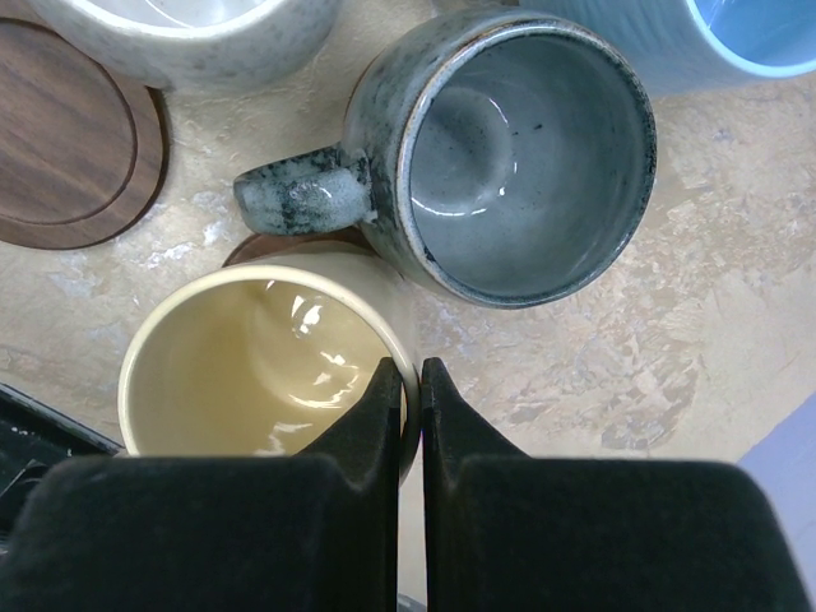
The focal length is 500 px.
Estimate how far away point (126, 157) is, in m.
0.189
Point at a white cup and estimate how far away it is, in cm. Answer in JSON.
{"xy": [239, 45], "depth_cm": 11.4}
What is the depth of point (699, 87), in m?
0.168
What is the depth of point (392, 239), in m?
0.148
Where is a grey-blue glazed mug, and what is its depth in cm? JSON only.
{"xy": [491, 165], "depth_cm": 21.8}
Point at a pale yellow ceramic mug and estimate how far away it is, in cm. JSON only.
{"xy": [259, 353], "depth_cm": 18.6}
